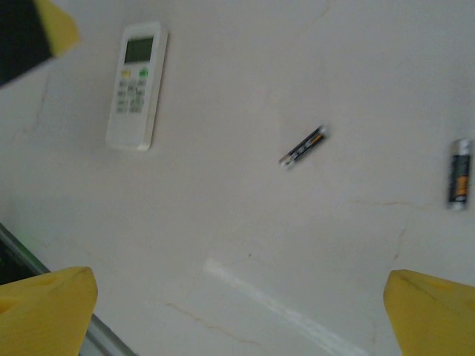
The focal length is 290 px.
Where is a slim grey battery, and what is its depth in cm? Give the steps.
Location: (461, 150)
Opposite edges: (457, 210), (461, 139)
Size in pixels = sqrt((461 - 457)**2 + (210 - 139)**2) = 71 px
Actual size ~ 4.3 cm
Depth = focal length * actual size / size in pixels = 290 * 4.3 / 71 = 17.6 cm
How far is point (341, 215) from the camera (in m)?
0.21
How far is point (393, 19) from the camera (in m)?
0.20
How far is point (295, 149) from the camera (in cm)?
22.2
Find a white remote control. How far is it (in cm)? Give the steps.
Location: (144, 40)
Opposite edges: (127, 148), (147, 23)
Size in pixels = sqrt((147 - 127)**2 + (148 - 23)**2) = 127 px
Actual size ~ 13.1 cm
Depth = focal length * actual size / size in pixels = 290 * 13.1 / 127 = 29.9 cm
